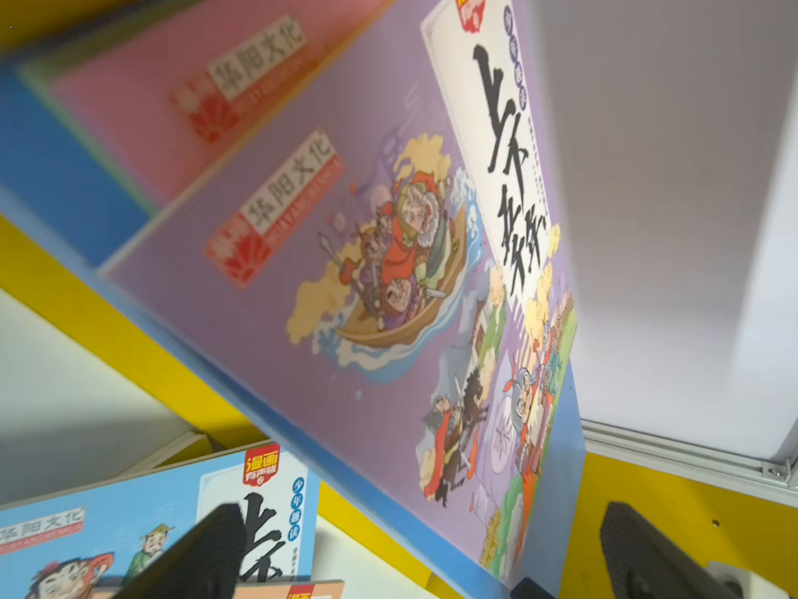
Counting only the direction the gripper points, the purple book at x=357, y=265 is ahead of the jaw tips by 0.03 meters.
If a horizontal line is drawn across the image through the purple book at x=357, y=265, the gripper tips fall below it.
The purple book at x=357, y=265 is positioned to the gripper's left.
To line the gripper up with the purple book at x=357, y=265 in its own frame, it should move 0.02 meters left and 0.05 meters up.
